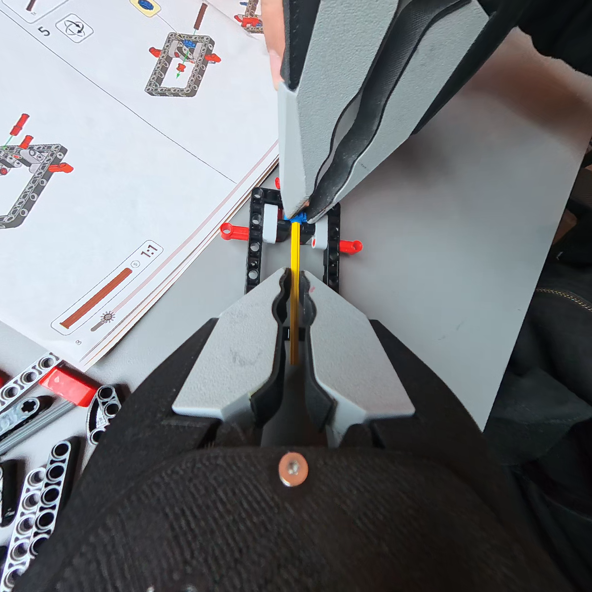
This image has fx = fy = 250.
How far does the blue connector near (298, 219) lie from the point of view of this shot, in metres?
Estimated at 0.149 metres.

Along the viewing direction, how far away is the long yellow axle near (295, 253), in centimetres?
The depth is 14.5 centimetres.

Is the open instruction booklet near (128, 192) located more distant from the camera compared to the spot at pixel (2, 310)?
Yep.

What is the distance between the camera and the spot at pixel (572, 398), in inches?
Roughly 6.0 inches.

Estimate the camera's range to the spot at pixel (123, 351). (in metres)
The depth is 0.127 metres.

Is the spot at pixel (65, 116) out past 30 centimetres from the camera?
Nope.

